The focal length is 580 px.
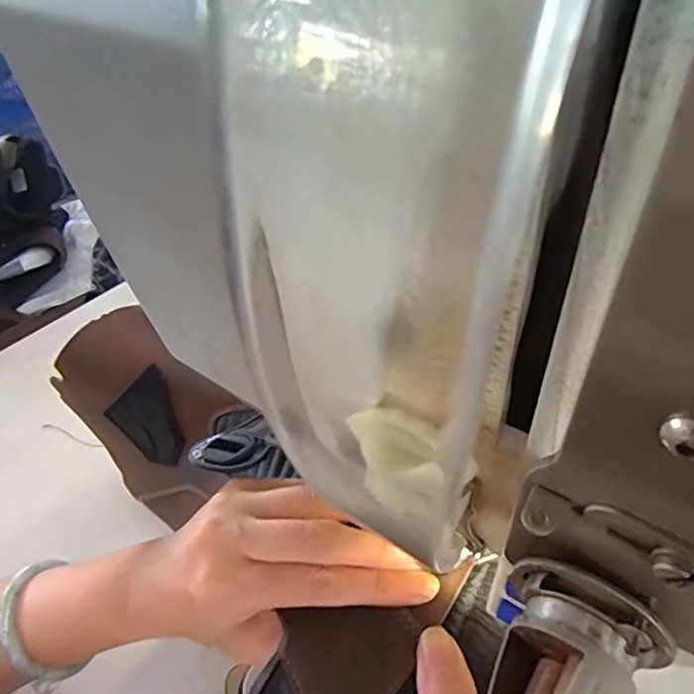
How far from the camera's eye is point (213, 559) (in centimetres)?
22.8

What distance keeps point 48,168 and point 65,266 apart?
0.196 m

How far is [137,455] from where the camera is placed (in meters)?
0.421

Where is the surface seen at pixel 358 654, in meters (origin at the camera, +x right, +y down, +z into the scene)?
(0.004, 0.118, 0.222)

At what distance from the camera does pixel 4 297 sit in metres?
0.910

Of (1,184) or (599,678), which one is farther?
(1,184)

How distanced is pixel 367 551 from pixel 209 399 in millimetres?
195

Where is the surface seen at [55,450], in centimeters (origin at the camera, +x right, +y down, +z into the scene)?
(-27.9, 9.9, 55.3)

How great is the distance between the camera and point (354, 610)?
0.764 feet

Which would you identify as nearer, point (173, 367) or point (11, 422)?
point (173, 367)

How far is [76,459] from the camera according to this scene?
1.786ft

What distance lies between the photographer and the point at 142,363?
0.361 meters

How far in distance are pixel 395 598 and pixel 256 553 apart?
58 millimetres

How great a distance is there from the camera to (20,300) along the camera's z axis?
0.921 metres

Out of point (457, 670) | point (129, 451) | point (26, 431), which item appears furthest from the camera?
point (26, 431)

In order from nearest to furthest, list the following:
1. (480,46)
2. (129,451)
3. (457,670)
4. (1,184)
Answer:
(480,46) → (457,670) → (129,451) → (1,184)

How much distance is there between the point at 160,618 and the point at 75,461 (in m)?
0.324

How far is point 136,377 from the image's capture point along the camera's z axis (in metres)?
0.364

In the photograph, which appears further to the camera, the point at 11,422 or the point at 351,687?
the point at 11,422

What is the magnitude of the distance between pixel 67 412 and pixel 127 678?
10.68 inches

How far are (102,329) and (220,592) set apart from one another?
0.197 meters

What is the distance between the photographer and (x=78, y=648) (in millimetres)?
287

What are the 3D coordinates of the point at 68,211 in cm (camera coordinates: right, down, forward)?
(-53.5, -26.0, 111.4)
